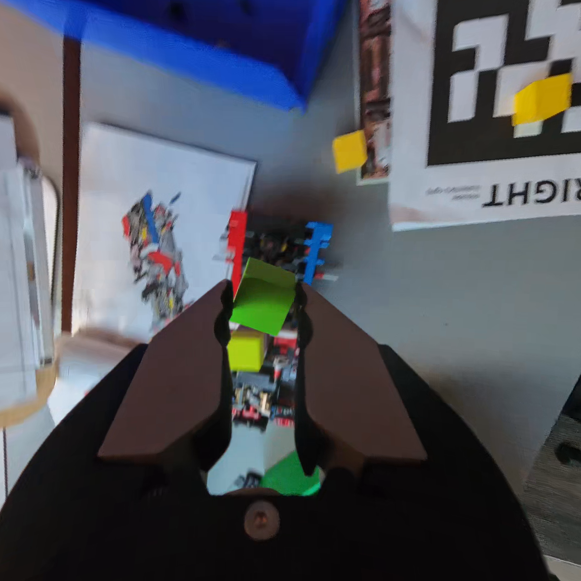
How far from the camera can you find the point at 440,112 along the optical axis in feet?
0.999

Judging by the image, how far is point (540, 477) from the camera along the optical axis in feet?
3.585

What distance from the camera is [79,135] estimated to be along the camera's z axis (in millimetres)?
328

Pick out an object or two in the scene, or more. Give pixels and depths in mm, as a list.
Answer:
- blue bin [198,15]: 302 mm
- brick model [279,250]: 279 mm
- green cube [263,301]: 133 mm
- black-and-white marker sheet [510,188]: 310 mm
- lime-yellow block [245,350]: 228 mm
- instruction sheet [159,226]: 336 mm

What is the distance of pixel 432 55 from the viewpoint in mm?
298

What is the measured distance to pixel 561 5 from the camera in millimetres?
287

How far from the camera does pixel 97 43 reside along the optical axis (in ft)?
1.004

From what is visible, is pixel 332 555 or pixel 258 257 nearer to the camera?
pixel 332 555

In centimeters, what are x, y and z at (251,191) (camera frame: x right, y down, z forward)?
(-4.5, -10.4, 32.7)

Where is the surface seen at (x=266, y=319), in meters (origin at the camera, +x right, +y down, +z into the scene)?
(-0.013, 0.014, 0.137)

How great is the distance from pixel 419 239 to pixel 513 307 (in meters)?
0.119

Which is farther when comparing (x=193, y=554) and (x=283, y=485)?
(x=283, y=485)

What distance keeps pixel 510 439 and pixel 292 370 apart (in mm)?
258

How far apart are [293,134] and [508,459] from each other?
17.03 inches

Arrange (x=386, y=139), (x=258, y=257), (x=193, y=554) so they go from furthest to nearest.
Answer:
(x=386, y=139) → (x=258, y=257) → (x=193, y=554)

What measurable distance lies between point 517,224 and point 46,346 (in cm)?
49.0

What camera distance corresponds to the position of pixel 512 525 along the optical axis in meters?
0.054

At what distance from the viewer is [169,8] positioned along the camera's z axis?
0.972 feet
